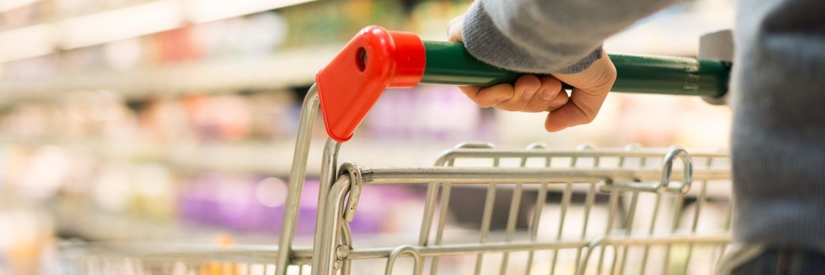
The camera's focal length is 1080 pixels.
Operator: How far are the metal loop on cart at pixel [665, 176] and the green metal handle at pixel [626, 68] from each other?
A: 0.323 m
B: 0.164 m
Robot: B: 0.164 m
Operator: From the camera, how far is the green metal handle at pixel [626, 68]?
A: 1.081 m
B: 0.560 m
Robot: A: 1.081 m
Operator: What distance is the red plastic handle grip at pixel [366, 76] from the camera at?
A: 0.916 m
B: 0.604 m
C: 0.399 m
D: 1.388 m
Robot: A: 0.916 m
